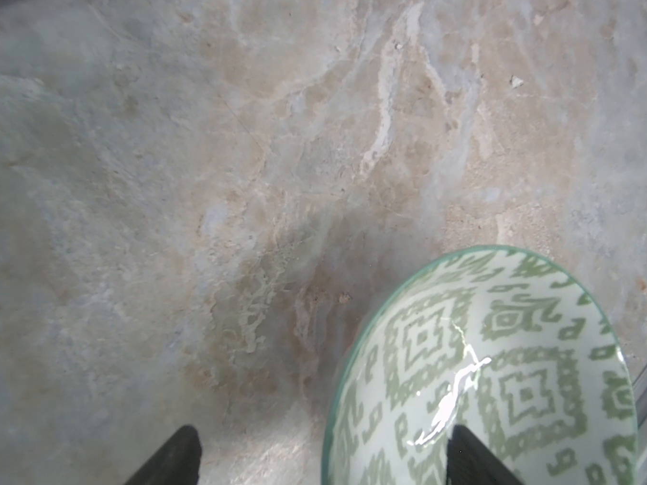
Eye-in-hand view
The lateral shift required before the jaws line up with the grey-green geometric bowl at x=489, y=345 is 0.077 meters to the right.
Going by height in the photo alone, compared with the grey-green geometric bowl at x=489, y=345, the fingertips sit lower.
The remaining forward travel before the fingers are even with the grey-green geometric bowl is 0.052 meters.
